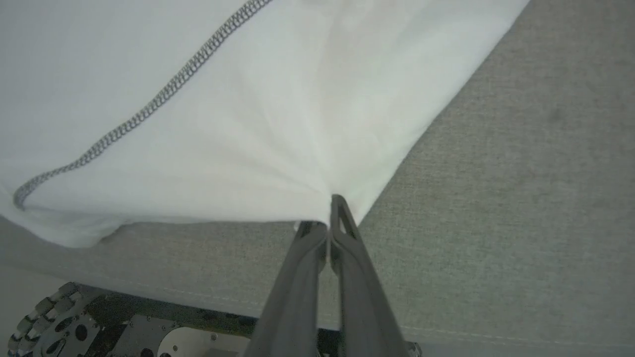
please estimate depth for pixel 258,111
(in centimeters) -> I'd estimate 10.9 cm.
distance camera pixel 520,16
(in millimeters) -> The camera is 102 mm from pixel 520,16.
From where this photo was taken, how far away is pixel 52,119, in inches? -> About 5.0 in from the camera.
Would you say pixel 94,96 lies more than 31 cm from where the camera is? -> No.
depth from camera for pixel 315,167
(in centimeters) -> Roughly 10.4 cm from the viewpoint.
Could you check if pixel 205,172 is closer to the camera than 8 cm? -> No.
